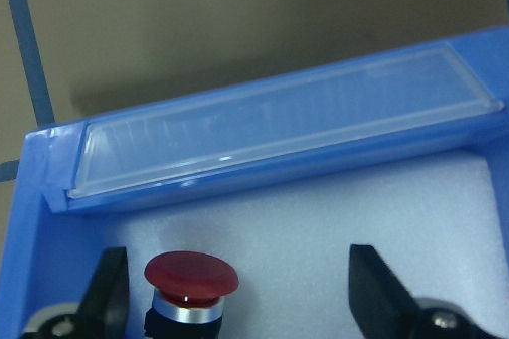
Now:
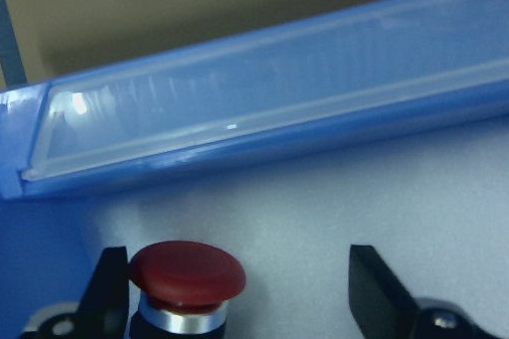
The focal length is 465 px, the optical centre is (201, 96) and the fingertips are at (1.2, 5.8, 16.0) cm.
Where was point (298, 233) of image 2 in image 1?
[282, 245]
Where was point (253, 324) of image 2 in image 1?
[245, 322]
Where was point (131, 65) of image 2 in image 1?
[150, 108]
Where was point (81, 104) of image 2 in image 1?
[112, 138]
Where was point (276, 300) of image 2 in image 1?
[264, 301]
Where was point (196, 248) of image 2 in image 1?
[199, 257]
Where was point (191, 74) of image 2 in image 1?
[196, 116]
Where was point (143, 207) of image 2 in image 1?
[156, 224]
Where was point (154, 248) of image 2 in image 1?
[164, 257]
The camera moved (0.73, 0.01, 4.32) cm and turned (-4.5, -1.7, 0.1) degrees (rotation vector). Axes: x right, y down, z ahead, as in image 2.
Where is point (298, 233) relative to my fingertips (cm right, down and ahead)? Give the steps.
Same point in image 1: (282, 245)
Lens distortion: small
With the camera's turn undone = (282, 245) rotated by (4.5, 1.7, -0.1) degrees = (295, 206)
Shift in y = 206 - 233 = -27 px
Pixels from centre = 206 - 96 = 110 px
Depth = (focal length * move down - pixels from centre * move ahead) / shift = (465 * 0.01 - 110 * 4.32) / (-27) = (4.65 - 475.2) / (-27) = -470.55 / (-27) = 17.4 cm
Right of the camera = (x - centre x) * depth / focal length = (298 - 201) * 17.4 / 465 = 3.6 cm
Down from the camera = (y - centre y) * depth / focal length = (233 - 96) * 17.4 / 465 = 5.1 cm
Offset = (right, down, depth) - fingertips = (3.6, 5.1, 17.4) - (1.2, 5.8, 16.0) = (2.4, -0.7, 1.4) cm
Is that point where the fingertips would close? maybe
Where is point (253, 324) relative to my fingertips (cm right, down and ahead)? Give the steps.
Same point in image 1: (245, 322)
Lens distortion: small
With the camera's turn undone = (245, 322) rotated by (4.5, 1.7, -0.1) degrees = (258, 279)
Shift in y = 279 - 324 = -45 px
Pixels from centre = 279 - 96 = 183 px
Depth = (focal length * move down - pixels from centre * move ahead) / shift = (465 * 0.01 - 183 * 4.32) / (-45) = (4.65 - 790.56) / (-45) = -785.91 / (-45) = 17.5 cm
Right of the camera = (x - centre x) * depth / focal length = (253 - 201) * 17.5 / 465 = 2.0 cm
Down from the camera = (y - centre y) * depth / focal length = (324 - 96) * 17.5 / 465 = 8.6 cm
Offset = (right, down, depth) - fingertips = (2.0, 8.6, 17.5) - (1.2, 5.8, 16.0) = (0.8, 2.8, 1.5) cm
Is that point where the fingertips would close? no
